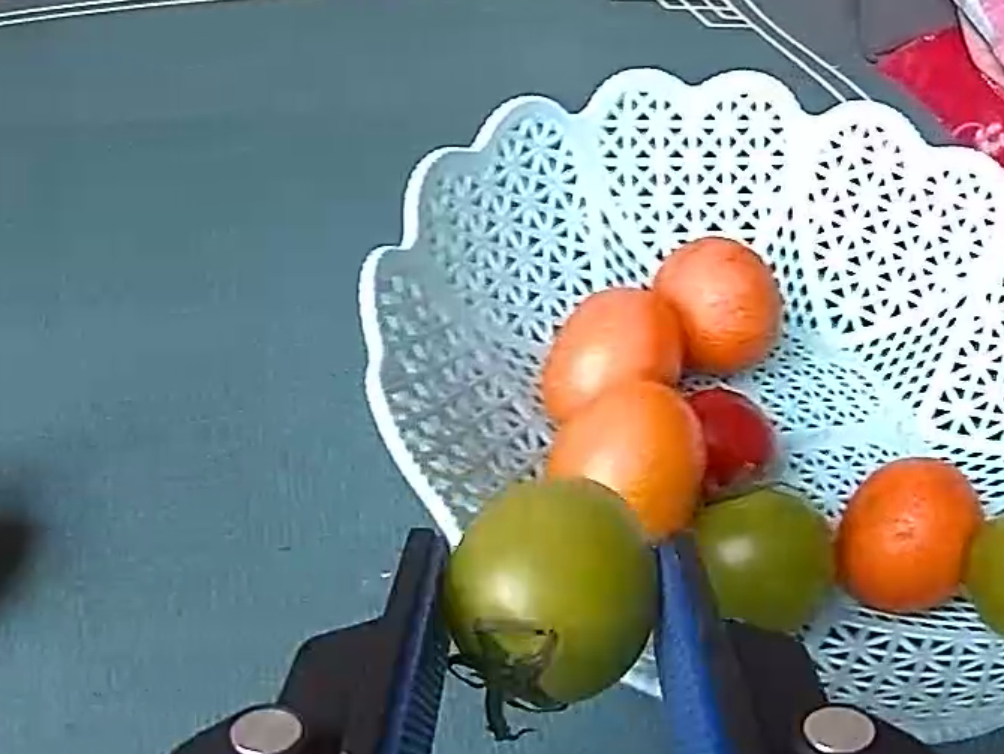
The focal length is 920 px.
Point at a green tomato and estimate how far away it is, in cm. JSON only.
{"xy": [552, 592], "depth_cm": 10.8}
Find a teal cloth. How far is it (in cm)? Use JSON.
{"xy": [32, 248], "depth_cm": 27.8}
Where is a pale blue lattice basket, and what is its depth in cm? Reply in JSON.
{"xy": [856, 128], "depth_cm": 29.4}
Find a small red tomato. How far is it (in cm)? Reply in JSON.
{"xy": [732, 435], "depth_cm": 22.5}
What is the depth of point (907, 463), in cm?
21.1
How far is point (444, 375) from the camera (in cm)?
22.5
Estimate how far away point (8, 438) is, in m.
0.22
